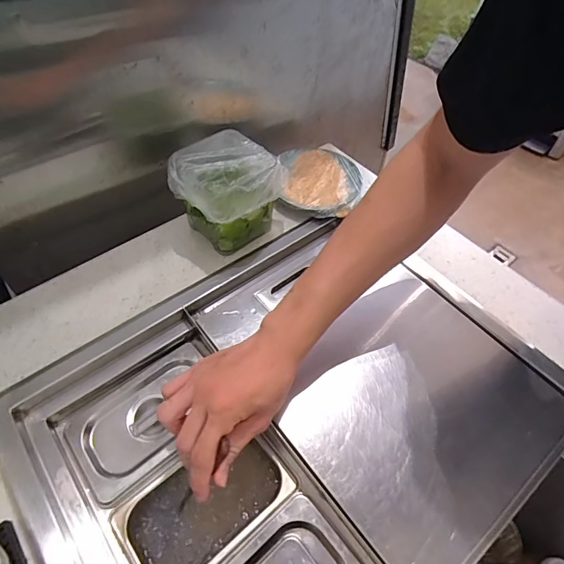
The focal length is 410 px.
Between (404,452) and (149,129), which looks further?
(149,129)

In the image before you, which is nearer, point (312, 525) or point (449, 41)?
point (312, 525)

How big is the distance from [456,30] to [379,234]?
8.574 feet

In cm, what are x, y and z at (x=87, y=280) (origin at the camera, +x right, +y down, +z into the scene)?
(-24.9, -0.2, 51.9)

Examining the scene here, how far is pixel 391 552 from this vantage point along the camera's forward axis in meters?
0.358

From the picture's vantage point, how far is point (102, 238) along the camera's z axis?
660 mm

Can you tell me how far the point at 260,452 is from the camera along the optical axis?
0.442 meters

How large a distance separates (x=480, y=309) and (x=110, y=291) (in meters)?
0.469

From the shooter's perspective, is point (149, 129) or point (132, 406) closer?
point (132, 406)

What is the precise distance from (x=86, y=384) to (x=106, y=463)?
90 mm

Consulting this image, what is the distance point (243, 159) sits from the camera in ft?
1.636

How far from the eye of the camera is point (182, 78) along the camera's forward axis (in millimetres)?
733

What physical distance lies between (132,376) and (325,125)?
57.1 centimetres

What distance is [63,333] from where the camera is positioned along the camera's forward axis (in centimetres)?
47.2

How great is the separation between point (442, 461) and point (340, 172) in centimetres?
42.7

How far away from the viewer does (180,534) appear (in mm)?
409

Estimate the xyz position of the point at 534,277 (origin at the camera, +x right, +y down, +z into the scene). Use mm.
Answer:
(970, -17, 1561)

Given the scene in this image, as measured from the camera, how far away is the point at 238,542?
0.389 meters

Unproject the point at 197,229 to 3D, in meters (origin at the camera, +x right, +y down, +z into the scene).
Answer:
(-0.120, -0.073, 0.572)

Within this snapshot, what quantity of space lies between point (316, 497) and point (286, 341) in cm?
16.1

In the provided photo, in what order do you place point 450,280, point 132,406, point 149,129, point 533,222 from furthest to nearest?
point 533,222
point 149,129
point 450,280
point 132,406

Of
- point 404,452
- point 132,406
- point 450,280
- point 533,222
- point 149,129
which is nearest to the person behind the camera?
point 404,452

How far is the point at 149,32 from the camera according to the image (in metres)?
0.583
